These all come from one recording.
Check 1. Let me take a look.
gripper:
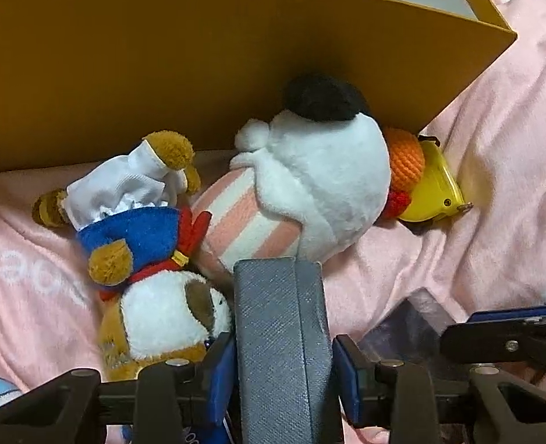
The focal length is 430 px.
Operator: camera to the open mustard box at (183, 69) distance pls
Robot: Close to 174 millimeters.
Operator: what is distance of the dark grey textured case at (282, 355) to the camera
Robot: That's 136 millimeters.
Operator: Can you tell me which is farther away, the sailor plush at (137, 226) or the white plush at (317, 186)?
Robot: It's the white plush.
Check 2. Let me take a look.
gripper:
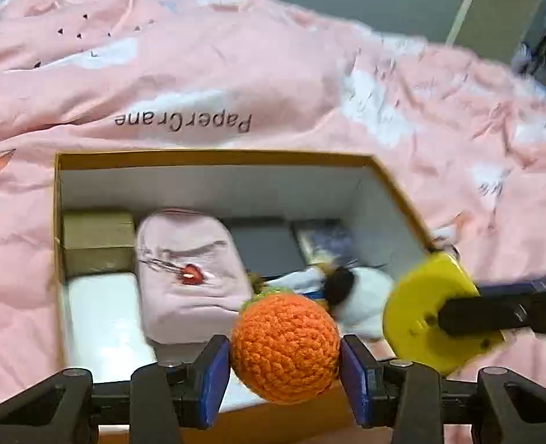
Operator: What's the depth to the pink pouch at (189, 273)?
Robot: Maybe 333 millimeters.
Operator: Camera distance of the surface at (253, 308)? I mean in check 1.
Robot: Roughly 146 millimeters.
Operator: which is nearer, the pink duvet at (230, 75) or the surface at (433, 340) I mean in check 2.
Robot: Closer: the surface at (433, 340)
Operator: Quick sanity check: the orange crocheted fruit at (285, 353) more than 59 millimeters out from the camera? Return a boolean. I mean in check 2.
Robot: True
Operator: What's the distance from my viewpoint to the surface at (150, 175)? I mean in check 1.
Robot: Close to 170 millimeters.
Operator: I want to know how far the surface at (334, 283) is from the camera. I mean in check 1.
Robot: Close to 233 millimeters.
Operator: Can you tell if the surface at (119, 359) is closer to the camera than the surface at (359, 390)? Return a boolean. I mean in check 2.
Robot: False
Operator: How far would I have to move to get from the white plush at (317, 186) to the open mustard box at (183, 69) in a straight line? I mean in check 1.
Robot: Approximately 76 millimeters.
